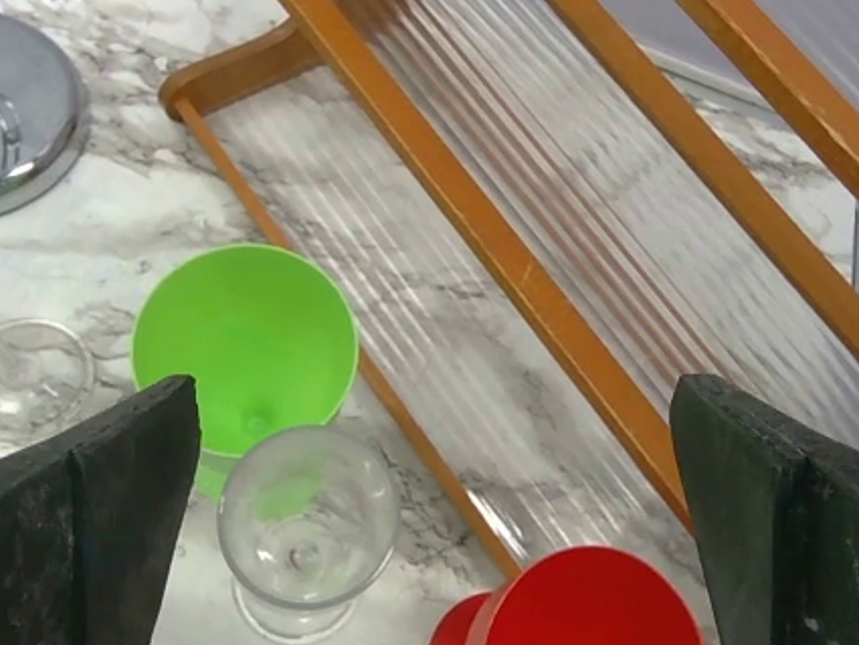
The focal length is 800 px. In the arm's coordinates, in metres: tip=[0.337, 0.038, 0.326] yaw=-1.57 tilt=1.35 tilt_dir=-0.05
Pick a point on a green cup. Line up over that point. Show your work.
Green cup: at (251, 318)
Where the gripper would land: (374, 508)
Error right in the picture ≈ -0.049 m
Error up in the picture ≈ 0.095 m
Picture right, in the arm's axes = (cos(yaw), sin(yaw)) = (cos(-1.57), sin(-1.57)) = (0.001, -1.000)
Picture up, in the arm's axes = (-sin(yaw), cos(yaw)) = (1.000, 0.001)
Move = error right · picture right + error up · picture up = -0.049 · (0.001, -1.000) + 0.095 · (1.000, 0.001) = (0.095, 0.049) m
Goal = tip + move = (0.337, 0.038) + (0.095, 0.049) = (0.432, 0.087) m
Length of the move = √(0.095² + 0.049²) = 0.107 m
Lined up before the move (within 0.02 m)? 0.107 ≥ 0.02, so no
